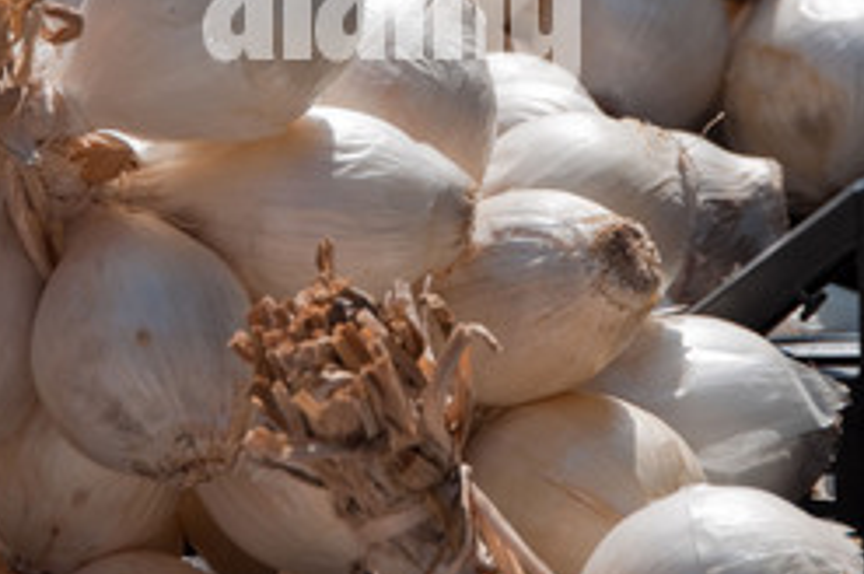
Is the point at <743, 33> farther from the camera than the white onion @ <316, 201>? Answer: yes
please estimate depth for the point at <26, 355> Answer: 73.4 centimeters
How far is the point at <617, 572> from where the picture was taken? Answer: 72.7 centimeters
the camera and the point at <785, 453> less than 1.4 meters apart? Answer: yes
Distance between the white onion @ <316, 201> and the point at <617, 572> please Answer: 10.6 centimeters
